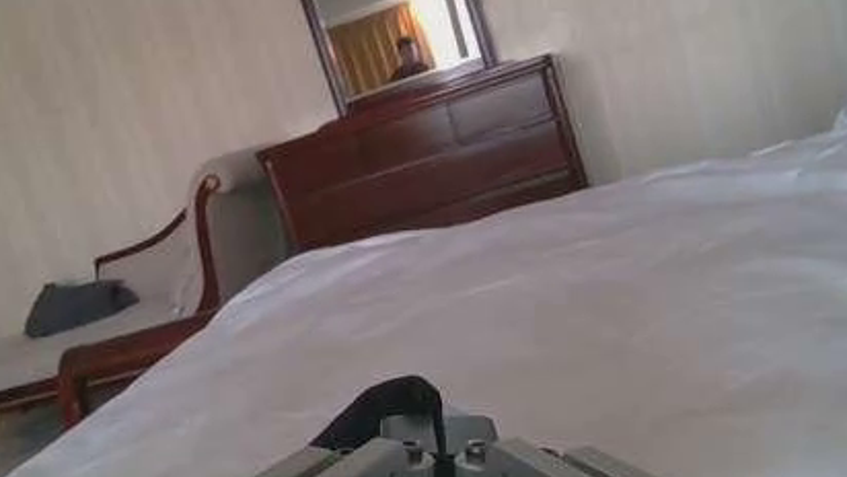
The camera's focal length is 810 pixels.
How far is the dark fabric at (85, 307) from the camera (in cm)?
357.2
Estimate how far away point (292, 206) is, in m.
3.075
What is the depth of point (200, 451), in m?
0.674
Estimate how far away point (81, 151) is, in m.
3.742
